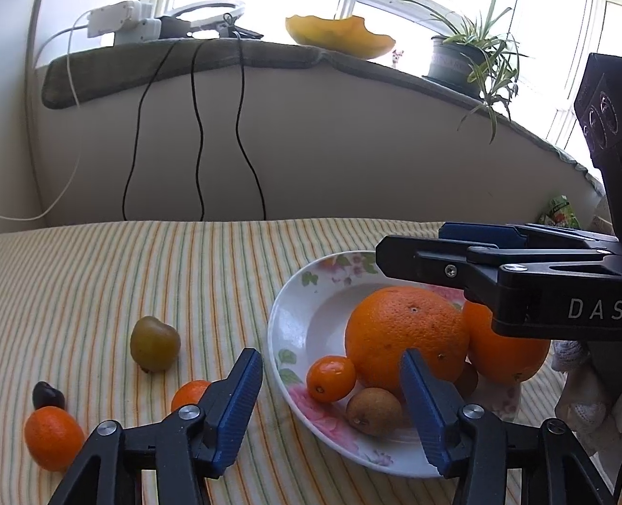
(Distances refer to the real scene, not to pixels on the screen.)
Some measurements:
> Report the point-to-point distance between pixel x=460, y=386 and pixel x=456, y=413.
10.7 cm
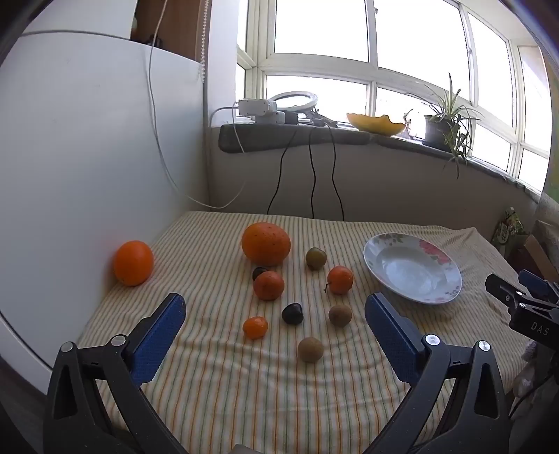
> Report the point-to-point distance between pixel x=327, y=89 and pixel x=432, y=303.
130.2 cm
